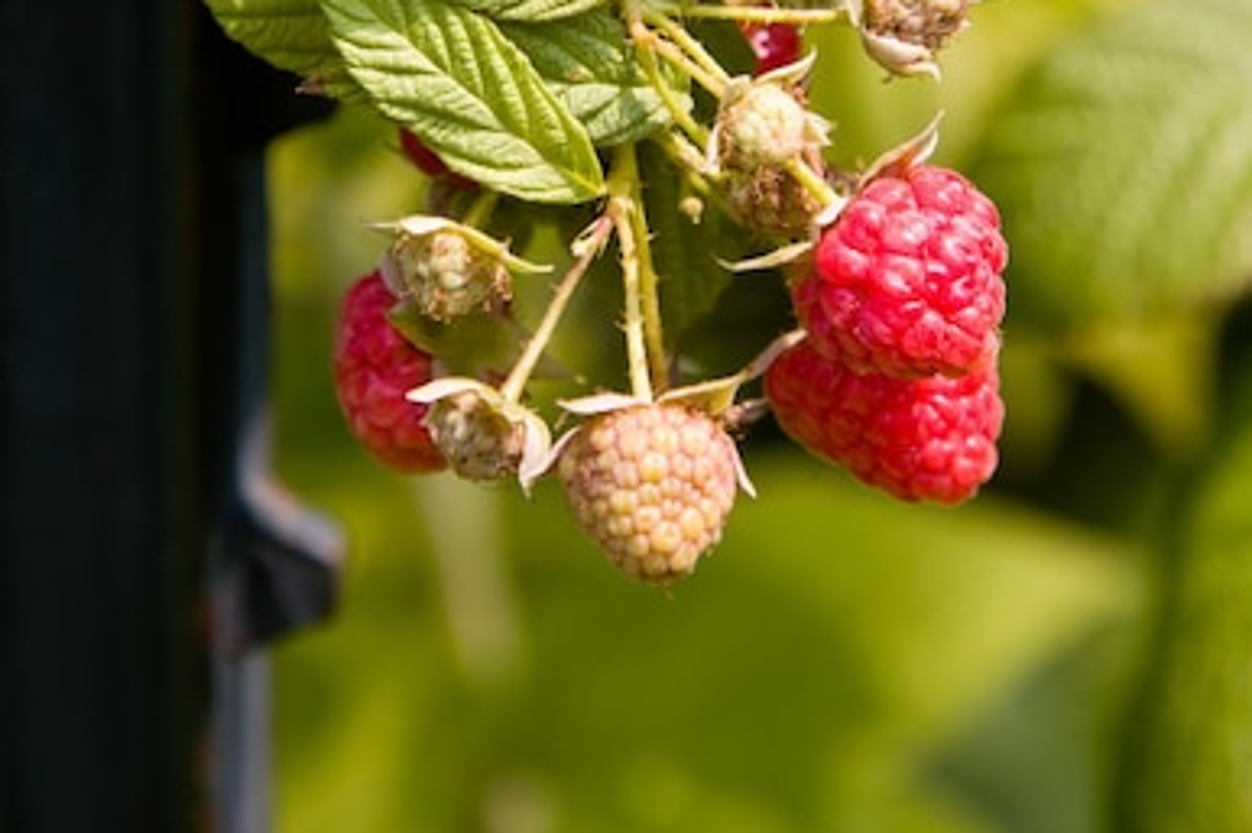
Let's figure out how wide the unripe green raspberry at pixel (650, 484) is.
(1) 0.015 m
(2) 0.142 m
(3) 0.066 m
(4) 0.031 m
(1) 0.015 m
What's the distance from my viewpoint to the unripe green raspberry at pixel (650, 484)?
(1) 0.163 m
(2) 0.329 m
(2) 0.329 m
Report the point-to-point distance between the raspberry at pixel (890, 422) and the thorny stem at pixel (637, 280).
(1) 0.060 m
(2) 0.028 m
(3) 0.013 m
(2) 0.028 m
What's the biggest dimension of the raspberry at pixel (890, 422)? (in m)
0.021 m.
